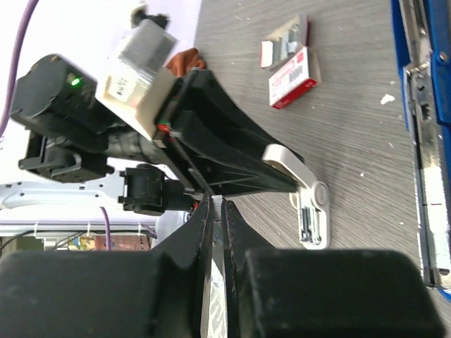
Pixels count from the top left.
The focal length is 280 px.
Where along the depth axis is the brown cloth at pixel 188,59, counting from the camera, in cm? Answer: Its depth is about 59.1 cm.
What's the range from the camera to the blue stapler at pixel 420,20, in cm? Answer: About 17.3 cm.
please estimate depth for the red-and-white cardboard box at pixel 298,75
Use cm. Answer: About 28.5 cm from the camera.
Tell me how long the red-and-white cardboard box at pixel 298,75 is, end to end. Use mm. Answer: 69 mm.
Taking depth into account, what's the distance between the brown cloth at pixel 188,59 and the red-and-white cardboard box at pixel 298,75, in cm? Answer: Looks like 37.0 cm.
